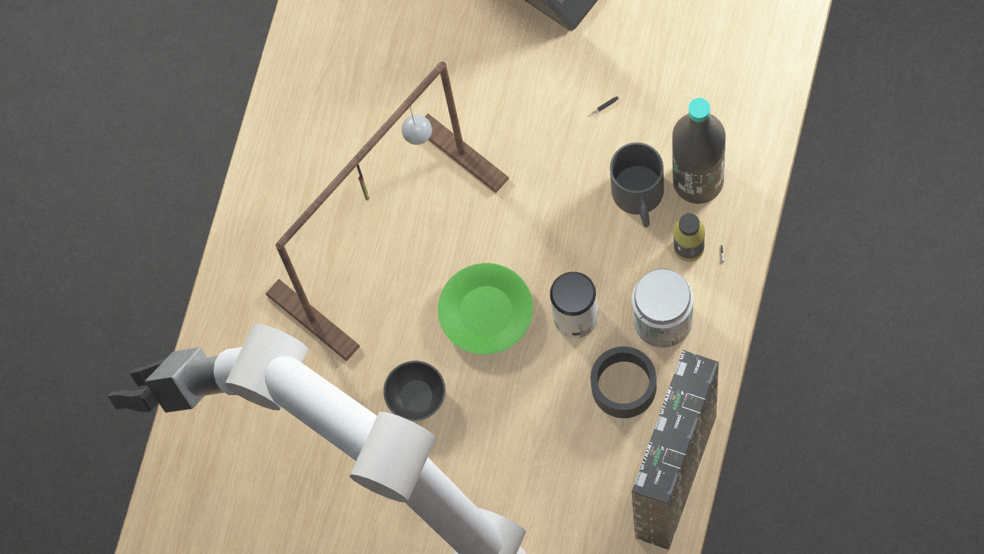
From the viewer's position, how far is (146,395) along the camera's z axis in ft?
12.44

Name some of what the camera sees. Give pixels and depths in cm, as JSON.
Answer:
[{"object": "bottle", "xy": [689, 237], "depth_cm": 407.3}]

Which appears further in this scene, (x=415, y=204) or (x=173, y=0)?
(x=173, y=0)

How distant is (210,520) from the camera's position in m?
4.09

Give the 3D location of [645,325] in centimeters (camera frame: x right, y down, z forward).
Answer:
(21.9, 6.9, 403.5)

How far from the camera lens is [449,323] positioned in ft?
13.59

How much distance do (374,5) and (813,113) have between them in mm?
943

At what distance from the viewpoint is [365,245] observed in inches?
165.38

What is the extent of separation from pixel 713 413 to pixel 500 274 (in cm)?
39.1

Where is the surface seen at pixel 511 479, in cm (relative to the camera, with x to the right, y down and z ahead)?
(2.8, 29.3, 408.0)

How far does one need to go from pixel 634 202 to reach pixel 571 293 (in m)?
0.20

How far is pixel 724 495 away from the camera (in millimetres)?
4700

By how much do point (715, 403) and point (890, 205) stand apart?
975mm

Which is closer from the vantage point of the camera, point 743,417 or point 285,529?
point 285,529

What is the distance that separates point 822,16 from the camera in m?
4.26

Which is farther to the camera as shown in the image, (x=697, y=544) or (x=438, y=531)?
(x=697, y=544)

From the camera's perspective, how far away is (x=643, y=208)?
13.453ft

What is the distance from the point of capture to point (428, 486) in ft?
11.70
